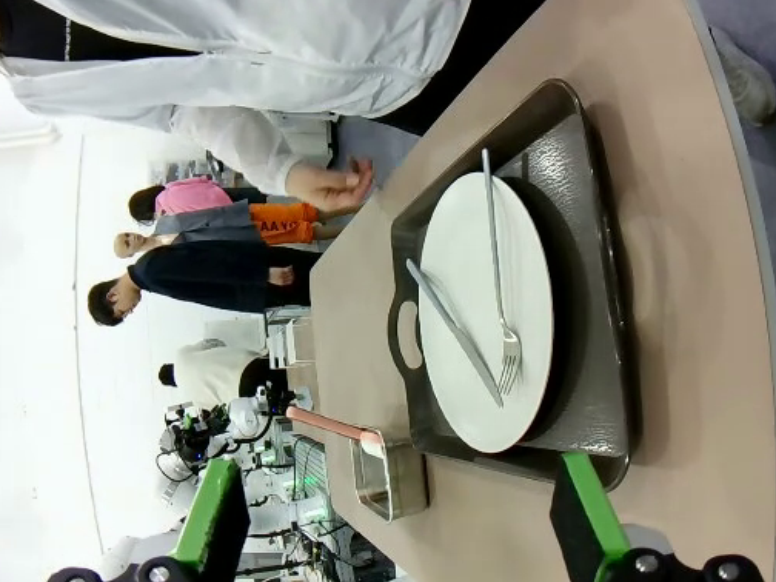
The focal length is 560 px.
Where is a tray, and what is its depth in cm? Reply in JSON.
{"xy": [553, 168], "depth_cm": 41.8}
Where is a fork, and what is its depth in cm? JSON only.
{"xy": [511, 344], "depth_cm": 46.8}
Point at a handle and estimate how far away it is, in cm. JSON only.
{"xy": [488, 176], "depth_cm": 46.2}
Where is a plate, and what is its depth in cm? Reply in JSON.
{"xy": [458, 264], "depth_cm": 55.3}
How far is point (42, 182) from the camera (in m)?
4.45
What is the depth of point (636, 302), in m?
0.35
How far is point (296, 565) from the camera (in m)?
2.71
